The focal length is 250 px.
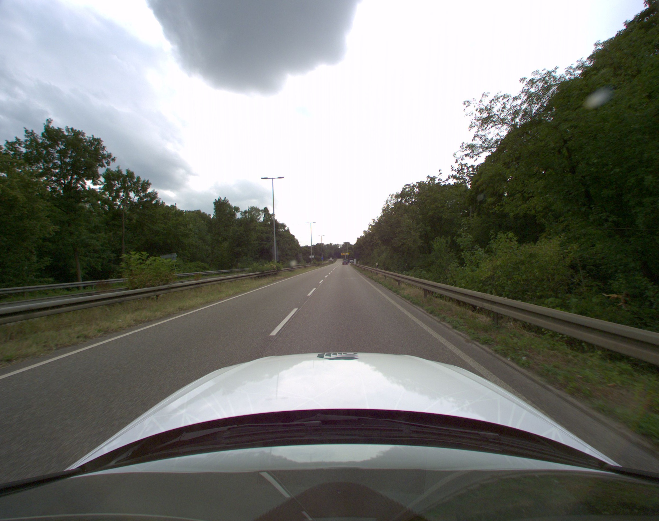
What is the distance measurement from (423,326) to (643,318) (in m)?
4.98

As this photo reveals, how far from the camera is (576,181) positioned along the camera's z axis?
267 inches

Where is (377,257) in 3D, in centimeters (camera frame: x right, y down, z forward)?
(791, -35, 4535)

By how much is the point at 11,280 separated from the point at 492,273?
29462mm

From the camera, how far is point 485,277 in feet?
32.3

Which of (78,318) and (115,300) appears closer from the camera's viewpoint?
(78,318)

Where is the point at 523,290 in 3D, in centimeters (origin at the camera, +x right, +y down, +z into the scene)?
(638, 106, 833)

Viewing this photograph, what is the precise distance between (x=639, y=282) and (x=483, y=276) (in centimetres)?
405

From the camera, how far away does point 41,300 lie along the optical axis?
5.86 metres

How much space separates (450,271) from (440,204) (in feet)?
61.5

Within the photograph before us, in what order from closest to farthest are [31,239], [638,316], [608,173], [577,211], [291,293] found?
[608,173] → [638,316] → [577,211] → [291,293] → [31,239]

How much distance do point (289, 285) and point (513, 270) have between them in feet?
38.2

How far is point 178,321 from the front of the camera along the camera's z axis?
260 inches

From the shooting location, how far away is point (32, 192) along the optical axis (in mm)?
16477

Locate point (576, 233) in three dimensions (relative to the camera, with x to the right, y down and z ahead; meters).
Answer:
(6.57, -0.68, 6.69)

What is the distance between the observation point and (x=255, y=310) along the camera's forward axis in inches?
307

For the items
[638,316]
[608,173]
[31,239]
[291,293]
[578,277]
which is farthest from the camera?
[31,239]

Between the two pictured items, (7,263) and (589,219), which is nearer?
(589,219)

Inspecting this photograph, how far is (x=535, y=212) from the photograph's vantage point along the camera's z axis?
757 cm

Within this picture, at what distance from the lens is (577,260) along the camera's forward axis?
7.64 meters

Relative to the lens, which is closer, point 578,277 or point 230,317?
point 230,317

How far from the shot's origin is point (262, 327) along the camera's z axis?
19.1 feet

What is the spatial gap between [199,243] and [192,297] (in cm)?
6095
